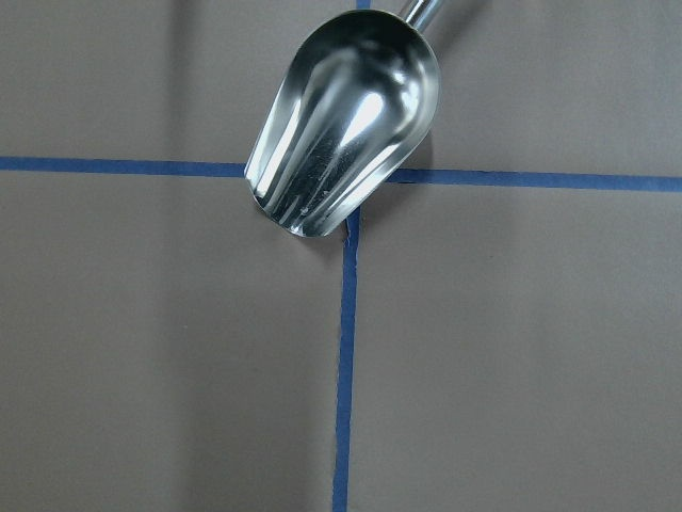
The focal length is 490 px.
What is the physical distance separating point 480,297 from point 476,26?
0.188 metres

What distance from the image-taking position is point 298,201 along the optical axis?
0.328 metres

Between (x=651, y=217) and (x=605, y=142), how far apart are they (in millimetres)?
59

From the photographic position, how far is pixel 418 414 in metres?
0.331

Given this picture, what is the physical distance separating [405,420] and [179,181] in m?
0.227

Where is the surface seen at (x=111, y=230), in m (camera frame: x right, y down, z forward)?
(-0.164, -0.017, 0.350)

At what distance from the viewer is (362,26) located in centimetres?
30.4

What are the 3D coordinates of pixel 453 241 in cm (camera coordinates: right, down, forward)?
(7.6, -0.9, 33.6)

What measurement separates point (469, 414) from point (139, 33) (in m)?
0.355

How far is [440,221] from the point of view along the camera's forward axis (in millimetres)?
337

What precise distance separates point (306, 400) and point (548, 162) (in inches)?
9.08

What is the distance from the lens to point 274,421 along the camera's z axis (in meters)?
0.336

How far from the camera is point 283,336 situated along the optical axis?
339 millimetres

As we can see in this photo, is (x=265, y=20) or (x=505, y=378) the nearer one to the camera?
(x=505, y=378)

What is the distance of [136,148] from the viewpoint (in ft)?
1.154

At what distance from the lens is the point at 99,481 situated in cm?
34.0

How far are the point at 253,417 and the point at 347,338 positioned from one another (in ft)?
0.276

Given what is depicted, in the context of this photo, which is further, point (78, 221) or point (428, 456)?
point (78, 221)

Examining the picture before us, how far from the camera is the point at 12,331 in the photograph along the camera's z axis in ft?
1.146

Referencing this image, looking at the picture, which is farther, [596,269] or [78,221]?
[78,221]

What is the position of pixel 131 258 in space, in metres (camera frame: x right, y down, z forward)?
(-0.149, 0.003, 0.348)
